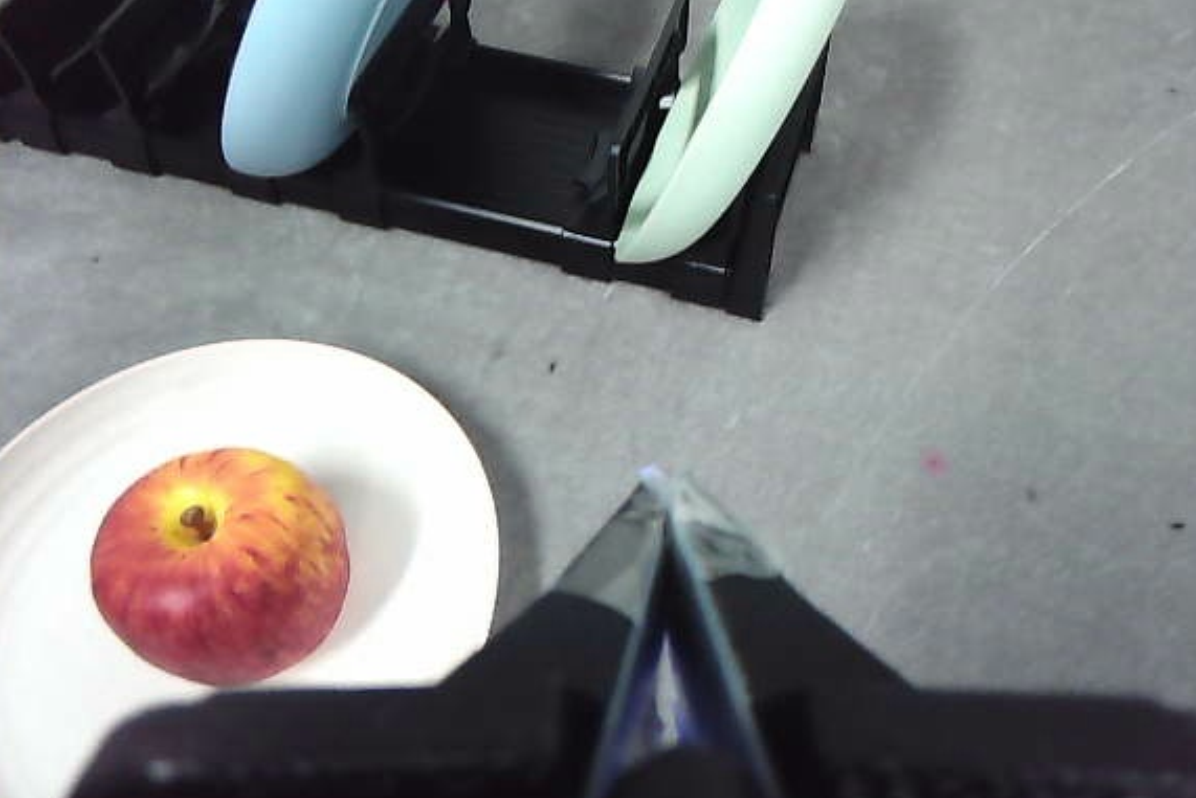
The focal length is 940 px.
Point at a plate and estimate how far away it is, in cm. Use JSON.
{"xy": [403, 495], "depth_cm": 35.2}
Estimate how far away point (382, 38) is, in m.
0.386
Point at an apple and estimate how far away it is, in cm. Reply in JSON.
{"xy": [218, 562], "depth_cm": 27.3}
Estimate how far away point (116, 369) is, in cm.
39.1
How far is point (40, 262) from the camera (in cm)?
42.0
